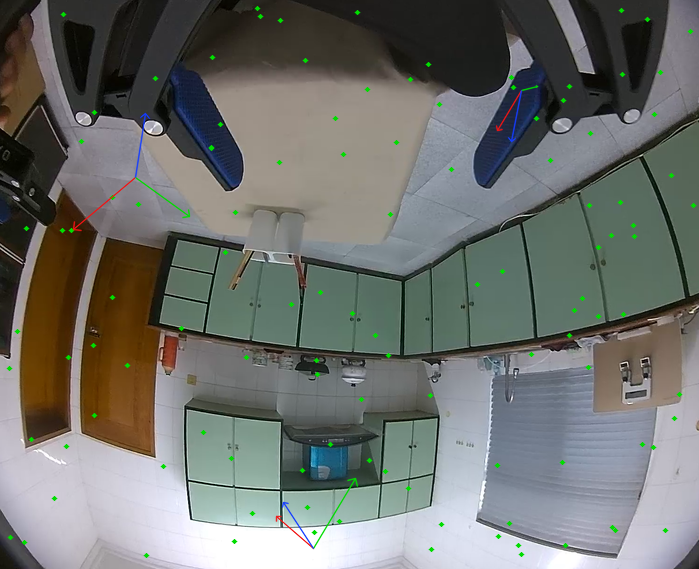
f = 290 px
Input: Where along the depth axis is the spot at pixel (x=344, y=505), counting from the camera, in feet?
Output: approx. 6.6 ft
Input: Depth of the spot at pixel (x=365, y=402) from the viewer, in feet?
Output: approx. 9.3 ft
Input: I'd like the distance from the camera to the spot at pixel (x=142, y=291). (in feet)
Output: approx. 7.4 ft
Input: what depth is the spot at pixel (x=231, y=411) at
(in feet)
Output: approx. 6.6 ft
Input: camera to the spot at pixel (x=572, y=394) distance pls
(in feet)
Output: approx. 4.6 ft
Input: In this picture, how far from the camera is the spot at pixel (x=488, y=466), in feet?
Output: approx. 6.2 ft
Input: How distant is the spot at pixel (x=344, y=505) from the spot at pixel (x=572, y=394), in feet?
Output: approx. 6.8 ft
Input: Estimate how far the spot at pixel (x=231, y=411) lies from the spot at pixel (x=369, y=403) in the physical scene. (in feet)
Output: approx. 4.7 ft
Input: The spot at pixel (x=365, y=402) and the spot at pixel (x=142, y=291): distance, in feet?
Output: approx. 8.2 ft
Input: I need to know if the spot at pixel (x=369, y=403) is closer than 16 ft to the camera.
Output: yes
